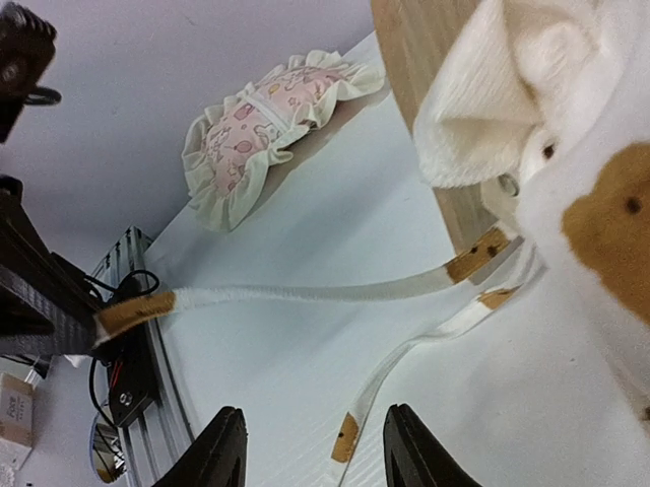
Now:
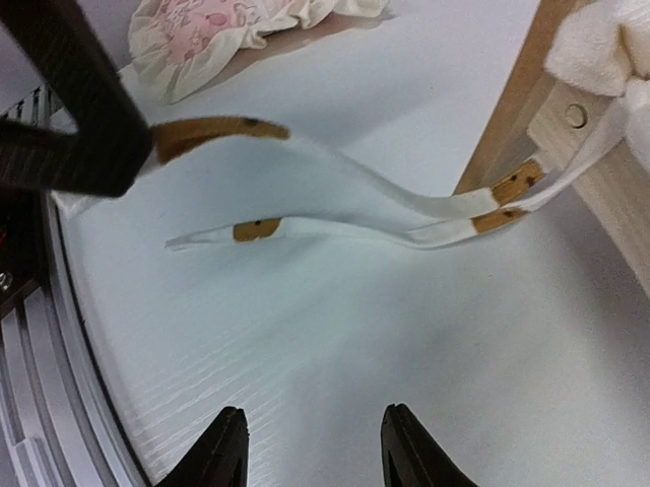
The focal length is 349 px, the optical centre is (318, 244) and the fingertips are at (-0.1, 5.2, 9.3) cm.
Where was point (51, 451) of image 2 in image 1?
out of view
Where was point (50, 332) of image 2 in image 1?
[163, 433]
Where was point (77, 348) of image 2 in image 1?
[184, 444]
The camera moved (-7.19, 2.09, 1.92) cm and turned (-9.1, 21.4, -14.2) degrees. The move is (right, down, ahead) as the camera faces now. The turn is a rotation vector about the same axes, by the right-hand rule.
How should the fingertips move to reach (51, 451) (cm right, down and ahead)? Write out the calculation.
Match in image 1: out of view, so can't triangulate
Depth ≈ 13.8 cm
Right of the camera ≈ -15.7 cm
Down from the camera ≈ 12.3 cm
From the fingertips = (right, down, depth) - fingertips = (-15.7, 12.3, 13.8) - (-0.1, 5.2, 9.3) = (-15.6, 7.1, 4.5) cm
Would closing now pinch that exact spot? no
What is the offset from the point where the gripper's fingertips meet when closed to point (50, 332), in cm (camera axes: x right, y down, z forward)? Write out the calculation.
Match in image 1: (163, 433)
Lens distortion: too large to triangulate
Depth ≈ 17.7 cm
Right of the camera ≈ -17.5 cm
Down from the camera ≈ 5.8 cm
From the fingertips = (right, down, depth) - fingertips = (-17.5, 5.8, 17.7) - (-0.1, 5.2, 9.3) = (-17.4, 0.6, 8.4) cm
Would closing now pinch that exact spot? no
